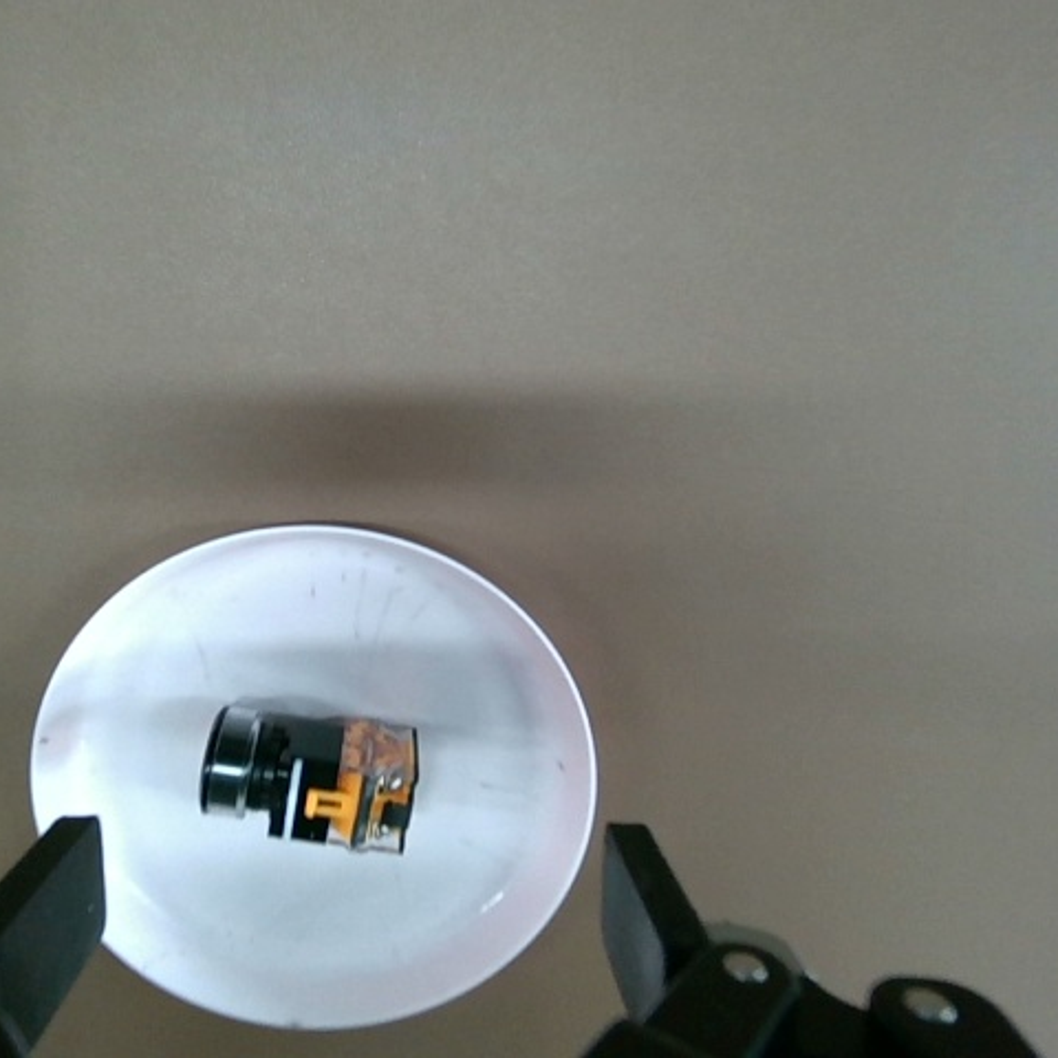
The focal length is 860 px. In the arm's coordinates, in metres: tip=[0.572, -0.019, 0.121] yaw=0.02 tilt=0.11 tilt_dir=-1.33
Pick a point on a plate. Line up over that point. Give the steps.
Plate: at (296, 618)
Spot straight below the gripper: (372, 631)
Error right in the picture ≈ -0.025 m
Error up in the picture ≈ 0.005 m
Picture right, in the arm's axes = (cos(yaw), sin(yaw)) = (cos(0.02), sin(0.02)) = (1.000, 0.020)
Picture up, in the arm's axes = (-sin(yaw), cos(yaw)) = (-0.020, 1.000)
Move = error right × picture right + error up × picture up = -0.025 × (1.000, 0.020) + 0.005 × (-0.020, 1.000) = (-0.025, 0.005) m
Target = tip + move = (0.572, -0.019) + (-0.025, 0.005) = (0.547, -0.014) m
Distance to move = √((-0.025)² + 0.005²) = 0.025 m
Lined up already (within 0.02 m)? 0.025 ≥ 0.02, so no
